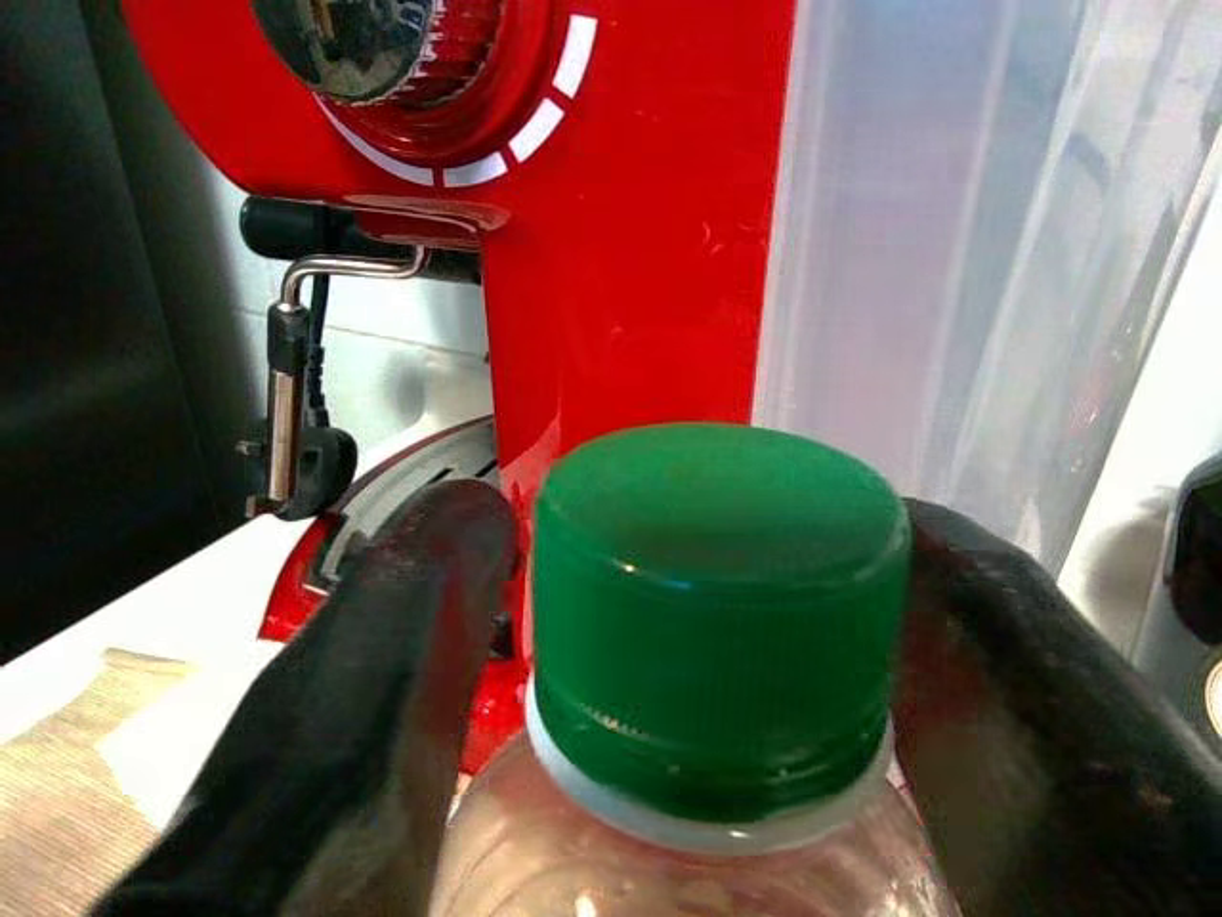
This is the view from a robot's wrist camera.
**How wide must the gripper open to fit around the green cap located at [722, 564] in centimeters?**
approximately 3.2 cm

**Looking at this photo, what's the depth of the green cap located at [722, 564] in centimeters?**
approximately 6.1 cm

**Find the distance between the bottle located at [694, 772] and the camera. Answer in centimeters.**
approximately 6.3 cm

